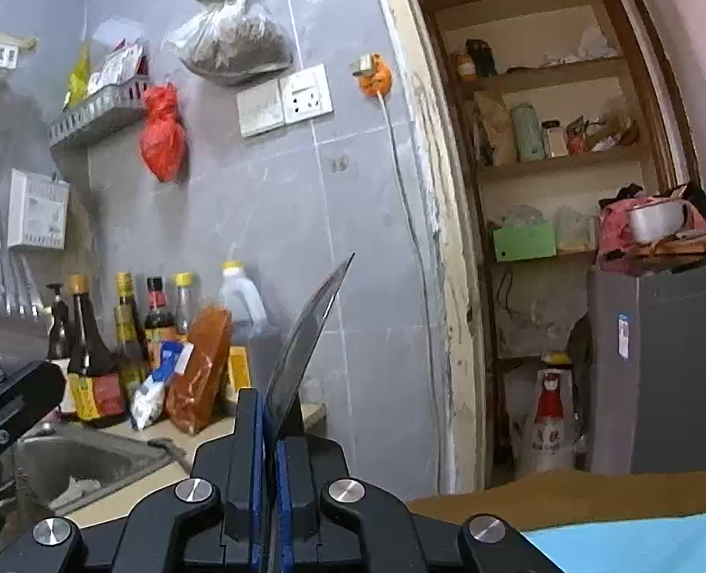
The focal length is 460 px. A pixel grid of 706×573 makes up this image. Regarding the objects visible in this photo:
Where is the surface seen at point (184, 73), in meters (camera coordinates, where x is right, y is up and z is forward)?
(-0.314, 0.423, 0.777)

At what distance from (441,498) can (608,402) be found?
0.96 meters

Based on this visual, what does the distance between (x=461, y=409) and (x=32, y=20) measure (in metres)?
1.22

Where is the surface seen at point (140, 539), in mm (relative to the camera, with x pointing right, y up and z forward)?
(-32, -42, 60)

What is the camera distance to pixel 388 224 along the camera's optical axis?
0.67 m

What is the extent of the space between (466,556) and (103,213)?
1023 millimetres

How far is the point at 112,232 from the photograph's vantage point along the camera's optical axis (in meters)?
0.88

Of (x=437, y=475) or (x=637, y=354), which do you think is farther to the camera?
(x=637, y=354)

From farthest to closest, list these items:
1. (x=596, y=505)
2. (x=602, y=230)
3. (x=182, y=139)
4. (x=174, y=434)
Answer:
1. (x=602, y=230)
2. (x=182, y=139)
3. (x=174, y=434)
4. (x=596, y=505)

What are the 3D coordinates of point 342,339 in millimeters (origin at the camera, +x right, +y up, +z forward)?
(-15, -83, 712)

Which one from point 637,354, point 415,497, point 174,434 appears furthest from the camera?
point 637,354

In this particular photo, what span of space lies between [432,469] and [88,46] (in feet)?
3.93

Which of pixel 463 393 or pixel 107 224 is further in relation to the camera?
pixel 107 224

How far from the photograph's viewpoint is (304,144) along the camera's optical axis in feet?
2.30

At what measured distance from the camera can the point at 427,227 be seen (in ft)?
2.15

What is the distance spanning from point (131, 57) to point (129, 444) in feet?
2.44

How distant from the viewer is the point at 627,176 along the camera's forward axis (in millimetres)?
1635

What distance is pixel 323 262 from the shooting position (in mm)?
712

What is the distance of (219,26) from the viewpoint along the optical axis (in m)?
0.63

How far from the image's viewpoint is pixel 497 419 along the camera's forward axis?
1.83 meters

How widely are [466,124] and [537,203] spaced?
0.44 m

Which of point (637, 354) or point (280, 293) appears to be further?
point (637, 354)

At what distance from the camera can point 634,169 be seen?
1.62m
